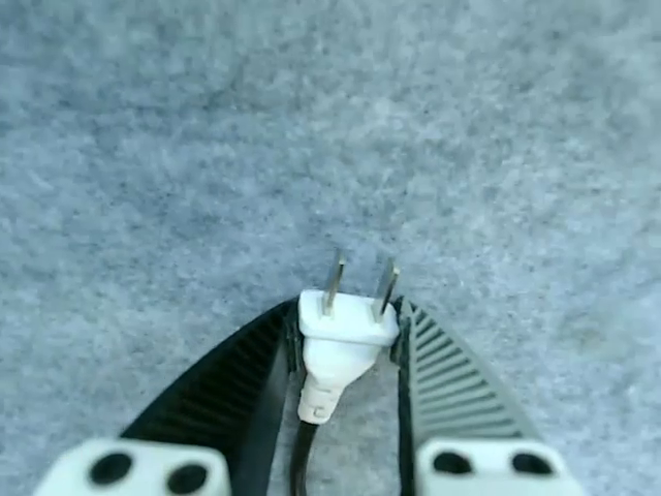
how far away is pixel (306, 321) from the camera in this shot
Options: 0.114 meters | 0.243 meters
0.114 meters
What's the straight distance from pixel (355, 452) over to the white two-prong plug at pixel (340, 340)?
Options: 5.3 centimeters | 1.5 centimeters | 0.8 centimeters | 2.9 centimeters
5.3 centimeters
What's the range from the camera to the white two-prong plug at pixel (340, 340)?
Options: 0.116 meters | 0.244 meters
0.116 meters
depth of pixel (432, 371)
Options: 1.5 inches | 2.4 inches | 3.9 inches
3.9 inches
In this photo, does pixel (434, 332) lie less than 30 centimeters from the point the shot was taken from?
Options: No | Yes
Yes
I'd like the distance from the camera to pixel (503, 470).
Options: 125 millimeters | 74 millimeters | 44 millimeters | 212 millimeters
74 millimeters
